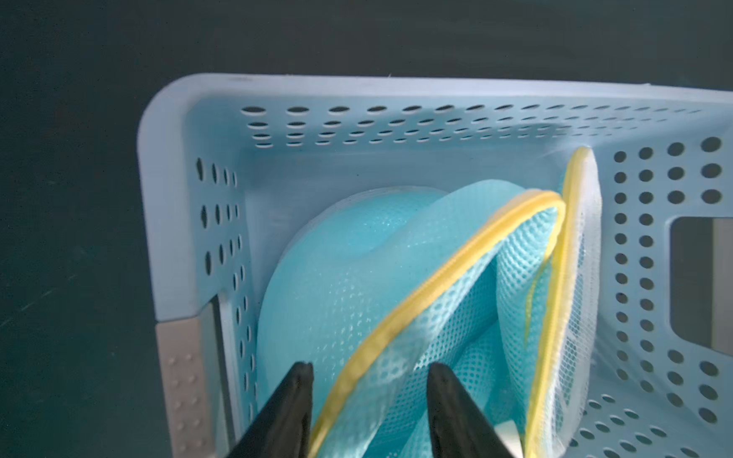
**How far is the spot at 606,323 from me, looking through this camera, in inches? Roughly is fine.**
9 inches

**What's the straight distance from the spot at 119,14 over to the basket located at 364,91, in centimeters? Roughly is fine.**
14 centimeters

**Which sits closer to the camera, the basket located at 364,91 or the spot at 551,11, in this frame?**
the basket located at 364,91

